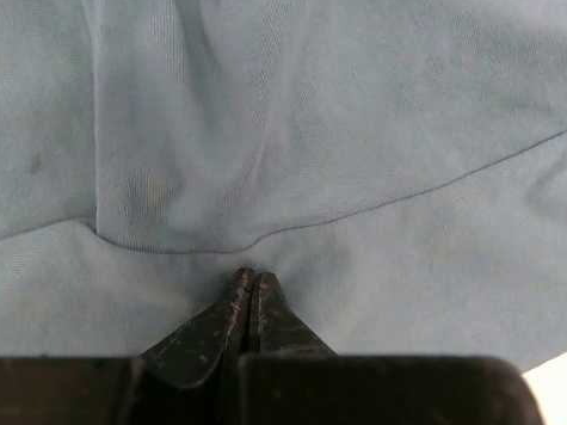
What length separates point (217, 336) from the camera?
0.09 meters

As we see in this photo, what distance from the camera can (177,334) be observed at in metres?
0.09

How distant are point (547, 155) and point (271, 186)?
0.10m

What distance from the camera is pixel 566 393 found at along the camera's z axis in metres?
0.21

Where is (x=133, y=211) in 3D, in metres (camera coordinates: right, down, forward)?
(-0.042, 0.000, 0.129)

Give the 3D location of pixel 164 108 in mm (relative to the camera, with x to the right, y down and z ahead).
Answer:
(-32, -28, 126)

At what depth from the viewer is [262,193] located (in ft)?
0.46

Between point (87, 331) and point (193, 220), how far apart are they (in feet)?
0.15

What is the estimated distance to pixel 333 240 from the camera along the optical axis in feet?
0.50

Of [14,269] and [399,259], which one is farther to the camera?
[399,259]

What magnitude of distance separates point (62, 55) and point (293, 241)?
0.271 ft

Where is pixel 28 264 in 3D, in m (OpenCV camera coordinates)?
(-0.070, 0.014, 0.125)

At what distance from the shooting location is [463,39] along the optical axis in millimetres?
151

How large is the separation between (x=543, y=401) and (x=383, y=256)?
119 mm

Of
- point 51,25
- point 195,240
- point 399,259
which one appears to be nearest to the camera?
point 51,25

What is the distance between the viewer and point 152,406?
0.04 meters

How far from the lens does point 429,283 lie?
168 mm

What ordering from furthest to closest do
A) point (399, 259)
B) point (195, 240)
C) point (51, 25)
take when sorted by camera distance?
point (399, 259) → point (195, 240) → point (51, 25)

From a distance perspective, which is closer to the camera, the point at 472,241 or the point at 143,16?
the point at 143,16

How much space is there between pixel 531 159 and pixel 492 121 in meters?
0.02

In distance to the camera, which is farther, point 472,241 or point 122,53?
point 472,241

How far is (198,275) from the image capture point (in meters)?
0.14

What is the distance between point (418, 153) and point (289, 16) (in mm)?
61
